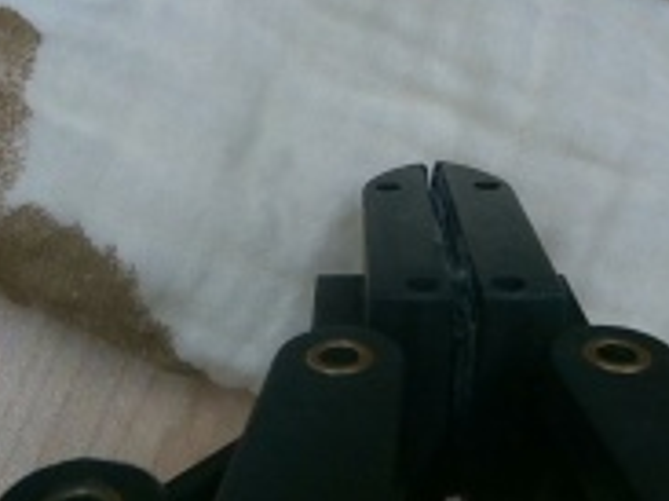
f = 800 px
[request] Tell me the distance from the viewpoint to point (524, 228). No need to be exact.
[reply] 87 mm.
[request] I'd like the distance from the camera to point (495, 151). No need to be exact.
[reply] 101 mm.
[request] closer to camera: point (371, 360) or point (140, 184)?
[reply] Point (371, 360).
